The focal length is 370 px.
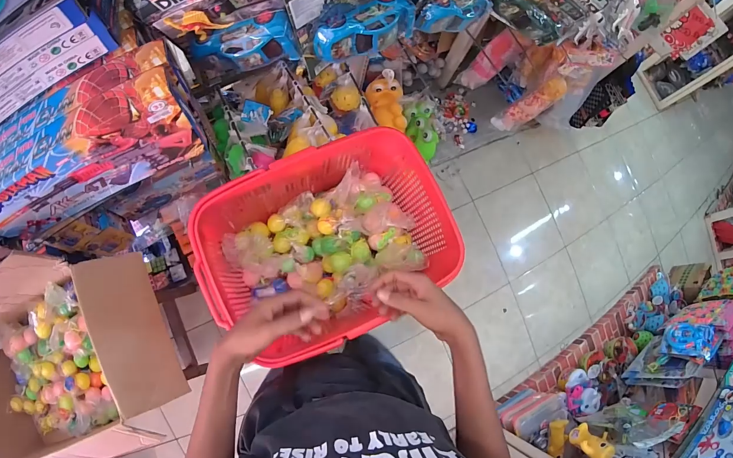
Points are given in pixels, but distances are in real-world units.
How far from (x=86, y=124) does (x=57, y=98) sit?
86mm

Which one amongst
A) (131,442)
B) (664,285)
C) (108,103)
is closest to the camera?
(108,103)

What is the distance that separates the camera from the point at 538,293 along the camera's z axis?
1534mm

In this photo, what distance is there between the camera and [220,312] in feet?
1.62

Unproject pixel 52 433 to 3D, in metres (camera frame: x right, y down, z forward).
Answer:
(-0.724, 0.469, 0.501)

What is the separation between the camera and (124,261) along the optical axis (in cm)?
54.1

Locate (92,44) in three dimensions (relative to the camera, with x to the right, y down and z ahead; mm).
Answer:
(-337, -246, 319)

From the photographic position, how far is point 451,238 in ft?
1.98

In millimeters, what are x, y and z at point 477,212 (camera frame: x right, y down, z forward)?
(487, -77, 1547)

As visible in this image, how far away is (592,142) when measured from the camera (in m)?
1.80

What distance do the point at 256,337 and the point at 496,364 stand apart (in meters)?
1.29

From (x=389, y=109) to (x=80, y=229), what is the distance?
2.528 feet

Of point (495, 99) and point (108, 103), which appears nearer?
point (108, 103)

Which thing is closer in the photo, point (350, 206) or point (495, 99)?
point (350, 206)

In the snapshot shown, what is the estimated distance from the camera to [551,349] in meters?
1.47

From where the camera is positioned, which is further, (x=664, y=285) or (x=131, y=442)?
(x=664, y=285)

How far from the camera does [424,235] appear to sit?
2.219 ft

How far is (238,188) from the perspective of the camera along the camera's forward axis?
0.55 meters

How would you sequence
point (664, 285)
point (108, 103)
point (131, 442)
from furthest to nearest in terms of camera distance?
1. point (664, 285)
2. point (131, 442)
3. point (108, 103)

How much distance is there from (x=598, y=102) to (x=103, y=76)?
5.710ft

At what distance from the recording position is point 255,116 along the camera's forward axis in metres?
0.73

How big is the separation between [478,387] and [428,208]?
1.062ft

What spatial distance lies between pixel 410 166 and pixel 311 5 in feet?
1.04
